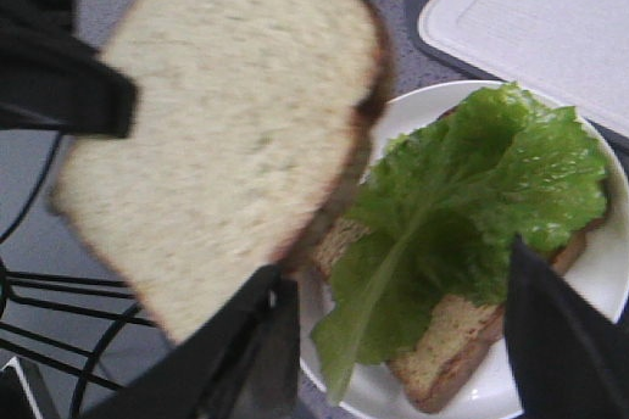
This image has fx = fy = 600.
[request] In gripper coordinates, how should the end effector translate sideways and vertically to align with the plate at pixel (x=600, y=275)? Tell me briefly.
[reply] Move the gripper 0.091 m right and 0.080 m down.
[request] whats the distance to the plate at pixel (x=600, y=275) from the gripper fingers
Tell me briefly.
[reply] Around 0.180 m to the plate.
